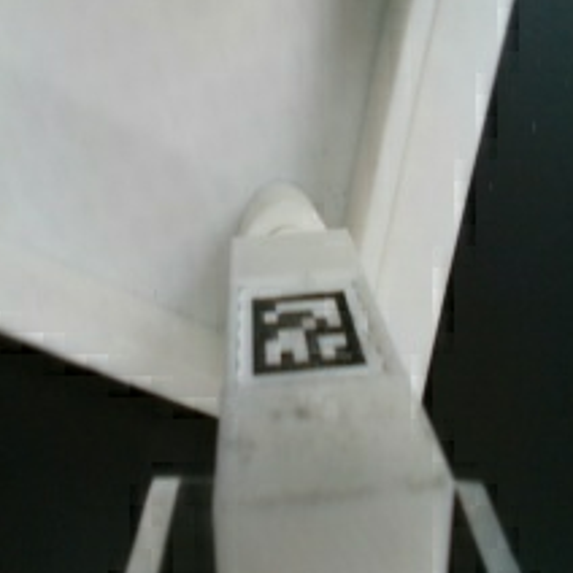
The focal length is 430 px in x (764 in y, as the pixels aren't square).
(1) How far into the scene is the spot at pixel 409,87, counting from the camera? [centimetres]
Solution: 12.0 centimetres.
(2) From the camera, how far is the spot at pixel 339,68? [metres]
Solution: It's 0.142 metres away.
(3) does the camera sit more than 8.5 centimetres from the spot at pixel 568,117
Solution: yes
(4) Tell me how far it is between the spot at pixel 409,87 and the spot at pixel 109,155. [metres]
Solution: Looks like 0.095 metres.
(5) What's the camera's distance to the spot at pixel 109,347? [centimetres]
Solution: Somewhere near 12.4 centimetres.
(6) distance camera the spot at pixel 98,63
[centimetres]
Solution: I'd say 13.5 centimetres.
